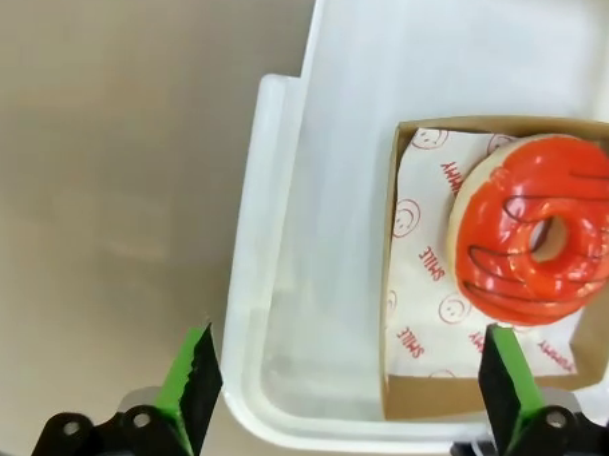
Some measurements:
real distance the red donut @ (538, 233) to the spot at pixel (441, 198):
4.9 cm
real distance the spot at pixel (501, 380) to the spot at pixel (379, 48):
14.6 cm
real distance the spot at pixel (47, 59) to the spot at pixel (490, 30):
20.9 cm
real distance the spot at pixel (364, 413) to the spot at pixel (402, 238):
9.9 cm
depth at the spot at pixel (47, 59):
20.0 cm
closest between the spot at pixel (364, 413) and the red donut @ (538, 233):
The red donut @ (538, 233)
